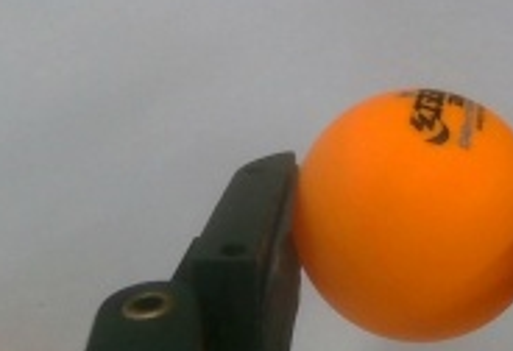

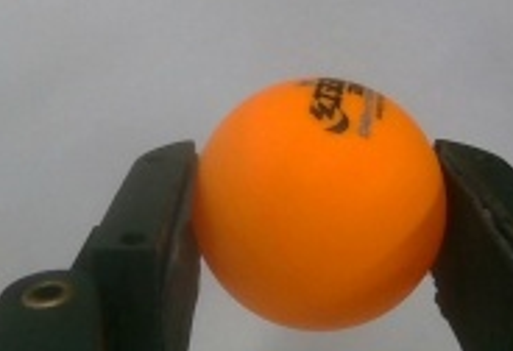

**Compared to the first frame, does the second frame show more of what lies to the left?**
No

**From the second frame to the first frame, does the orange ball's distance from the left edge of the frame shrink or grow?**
Grow

